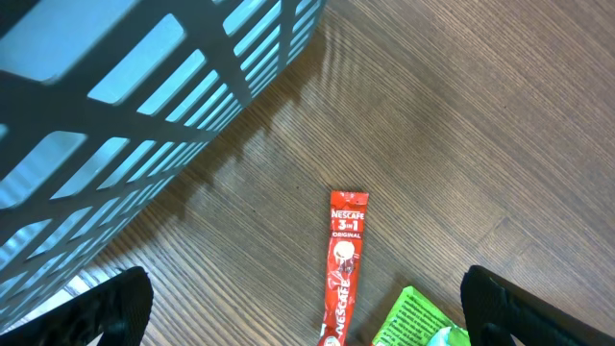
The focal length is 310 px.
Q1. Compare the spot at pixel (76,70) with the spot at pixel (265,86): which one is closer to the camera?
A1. The spot at pixel (76,70) is closer.

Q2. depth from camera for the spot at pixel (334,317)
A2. Its depth is about 28.0 cm.

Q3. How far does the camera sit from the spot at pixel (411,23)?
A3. Depth: 29.4 cm.

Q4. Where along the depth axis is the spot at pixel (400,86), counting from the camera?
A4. 29.4 cm from the camera.

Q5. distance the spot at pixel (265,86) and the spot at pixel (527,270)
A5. Best guess: 30.5 cm.

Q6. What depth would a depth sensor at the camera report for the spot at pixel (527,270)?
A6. Close to 30.1 cm.

